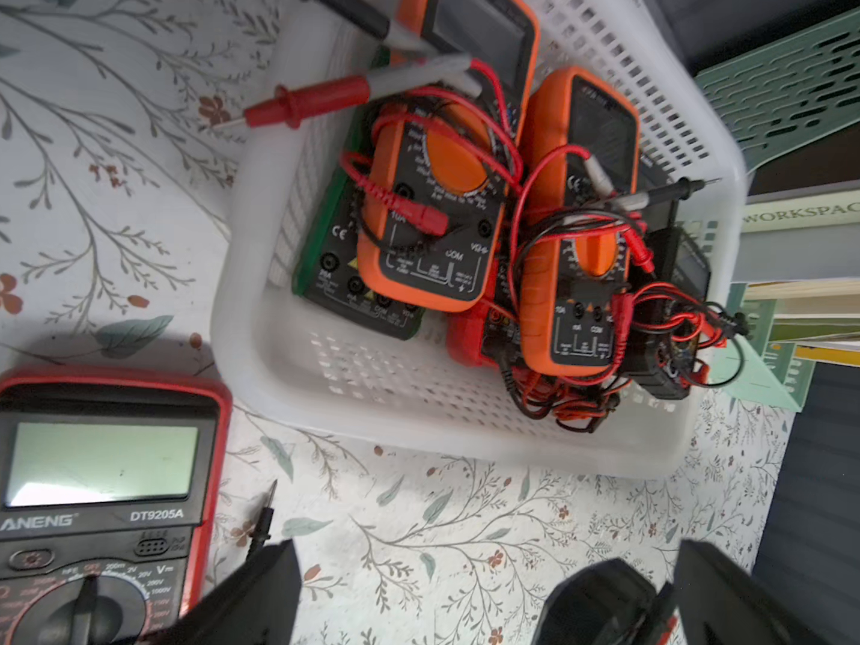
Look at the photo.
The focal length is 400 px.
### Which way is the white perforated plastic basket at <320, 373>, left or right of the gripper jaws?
left

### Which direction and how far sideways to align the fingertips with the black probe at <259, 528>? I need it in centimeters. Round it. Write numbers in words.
thirteen centimetres left

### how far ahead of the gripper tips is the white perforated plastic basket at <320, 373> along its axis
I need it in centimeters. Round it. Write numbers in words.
ten centimetres

